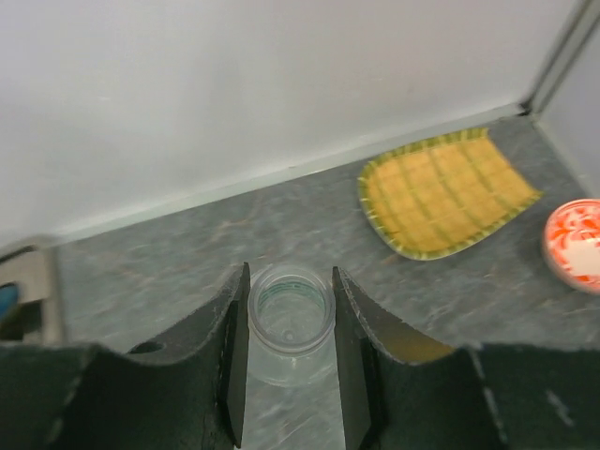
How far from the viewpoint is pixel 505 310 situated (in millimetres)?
434

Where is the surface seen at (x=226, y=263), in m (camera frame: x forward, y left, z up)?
(0.506, 0.099, -0.053)

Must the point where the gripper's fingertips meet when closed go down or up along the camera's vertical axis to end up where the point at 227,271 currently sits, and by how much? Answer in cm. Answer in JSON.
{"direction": "down", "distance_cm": 4.2}

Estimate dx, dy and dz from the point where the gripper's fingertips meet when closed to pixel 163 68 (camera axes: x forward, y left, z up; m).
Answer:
(0.241, 0.143, 0.189)

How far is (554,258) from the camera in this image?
1.392 feet

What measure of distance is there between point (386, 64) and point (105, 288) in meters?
0.484

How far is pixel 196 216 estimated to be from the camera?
1.797 ft

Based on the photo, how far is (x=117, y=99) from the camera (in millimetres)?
407

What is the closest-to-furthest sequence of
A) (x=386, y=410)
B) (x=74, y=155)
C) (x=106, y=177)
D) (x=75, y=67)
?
(x=386, y=410) → (x=75, y=67) → (x=74, y=155) → (x=106, y=177)

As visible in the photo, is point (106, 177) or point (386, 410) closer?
point (386, 410)

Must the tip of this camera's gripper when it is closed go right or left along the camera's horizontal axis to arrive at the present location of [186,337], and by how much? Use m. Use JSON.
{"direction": "left", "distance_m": 0.023}

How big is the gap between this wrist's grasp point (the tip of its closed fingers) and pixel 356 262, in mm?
346

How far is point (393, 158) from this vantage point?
51.8 cm

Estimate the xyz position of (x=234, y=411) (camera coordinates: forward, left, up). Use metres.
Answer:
(0.098, 0.017, -0.050)

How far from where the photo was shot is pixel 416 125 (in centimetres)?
57.7

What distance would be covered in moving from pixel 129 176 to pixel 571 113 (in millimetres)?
648

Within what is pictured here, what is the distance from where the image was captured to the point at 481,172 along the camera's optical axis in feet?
1.645

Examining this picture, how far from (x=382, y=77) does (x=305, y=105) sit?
10.8cm

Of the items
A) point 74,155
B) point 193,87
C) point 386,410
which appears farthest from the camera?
point 74,155

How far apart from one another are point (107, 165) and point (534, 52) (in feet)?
1.998

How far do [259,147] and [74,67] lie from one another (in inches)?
9.51

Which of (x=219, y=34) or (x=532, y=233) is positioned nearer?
(x=219, y=34)

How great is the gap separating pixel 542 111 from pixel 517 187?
0.195 metres

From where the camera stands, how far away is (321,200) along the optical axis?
1.754 feet

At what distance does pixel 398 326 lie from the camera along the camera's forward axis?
8.8cm

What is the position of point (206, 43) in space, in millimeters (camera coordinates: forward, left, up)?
(379, 95, 190)

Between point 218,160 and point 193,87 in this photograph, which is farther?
point 218,160
